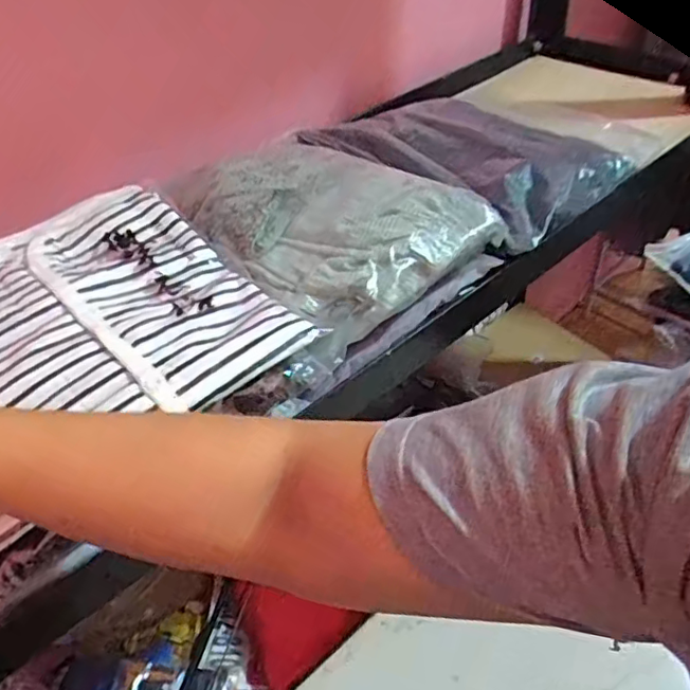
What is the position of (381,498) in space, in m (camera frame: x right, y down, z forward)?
(0.016, 0.066, 0.270)

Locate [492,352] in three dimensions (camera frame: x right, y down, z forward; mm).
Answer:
(297, 16, 1272)

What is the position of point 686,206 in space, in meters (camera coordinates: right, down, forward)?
(0.657, -0.266, 1.217)

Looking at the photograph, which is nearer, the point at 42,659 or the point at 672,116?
the point at 672,116

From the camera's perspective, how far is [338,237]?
55.1 cm

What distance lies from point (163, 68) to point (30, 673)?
1.027m

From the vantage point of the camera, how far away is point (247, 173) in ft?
2.079

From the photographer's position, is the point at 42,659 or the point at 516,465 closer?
the point at 516,465

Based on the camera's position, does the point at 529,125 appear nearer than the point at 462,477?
No

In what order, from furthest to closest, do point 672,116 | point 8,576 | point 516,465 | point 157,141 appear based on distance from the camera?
point 157,141, point 672,116, point 8,576, point 516,465

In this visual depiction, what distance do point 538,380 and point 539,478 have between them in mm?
54

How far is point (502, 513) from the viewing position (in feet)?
0.794

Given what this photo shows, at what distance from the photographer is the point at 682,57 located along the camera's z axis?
4.029ft

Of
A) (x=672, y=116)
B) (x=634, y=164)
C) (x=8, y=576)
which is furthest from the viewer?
(x=672, y=116)

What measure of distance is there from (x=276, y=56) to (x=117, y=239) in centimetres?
53.4

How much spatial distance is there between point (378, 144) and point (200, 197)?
230mm

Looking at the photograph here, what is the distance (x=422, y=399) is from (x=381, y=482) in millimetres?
1064

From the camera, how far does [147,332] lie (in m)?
0.468

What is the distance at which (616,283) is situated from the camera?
178.9 centimetres

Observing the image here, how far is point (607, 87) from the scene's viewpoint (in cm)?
96.4

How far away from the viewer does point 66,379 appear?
0.440m

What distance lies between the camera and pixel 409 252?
1.770 ft

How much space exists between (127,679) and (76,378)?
2.461 ft
